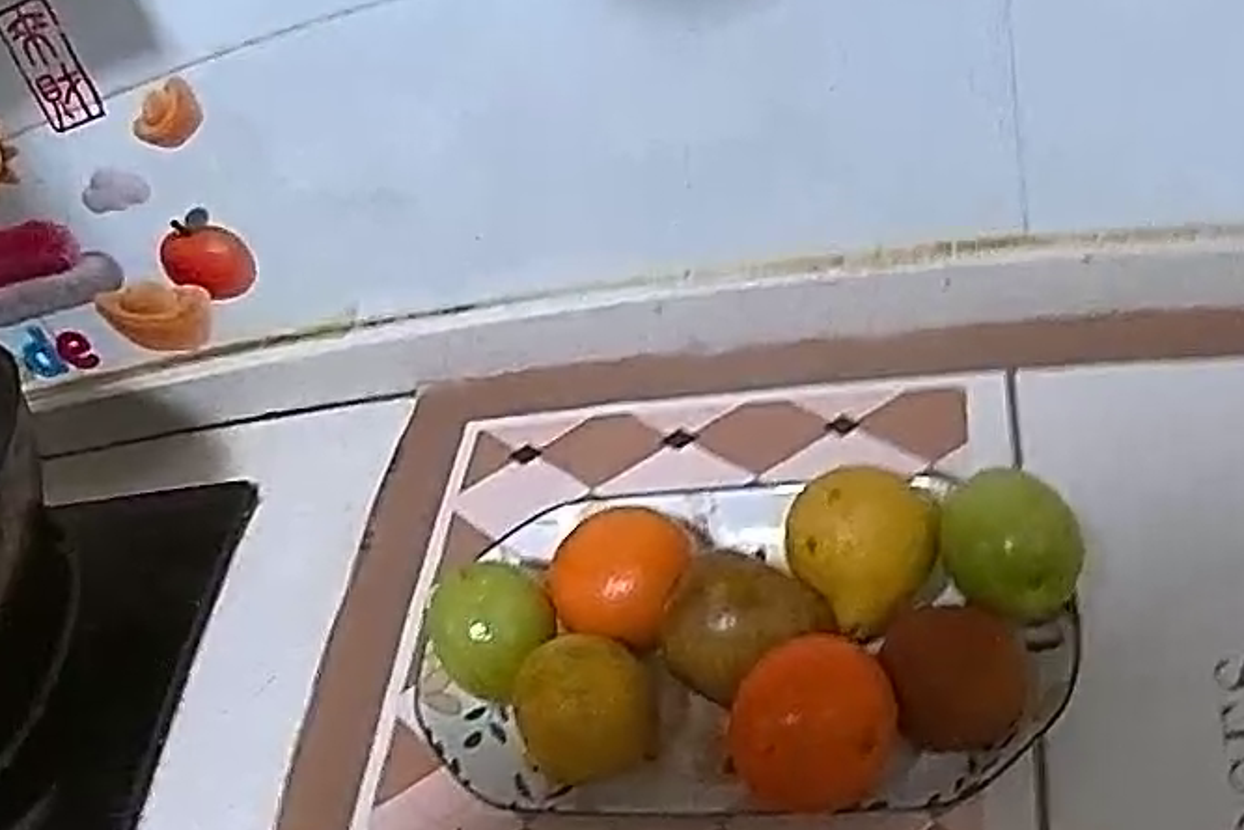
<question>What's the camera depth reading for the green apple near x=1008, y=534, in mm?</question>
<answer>420 mm</answer>
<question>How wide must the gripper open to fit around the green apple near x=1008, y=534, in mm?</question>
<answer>54 mm</answer>
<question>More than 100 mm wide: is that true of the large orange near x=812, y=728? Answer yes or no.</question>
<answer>no</answer>
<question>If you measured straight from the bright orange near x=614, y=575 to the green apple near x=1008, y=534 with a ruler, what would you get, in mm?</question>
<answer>157 mm</answer>
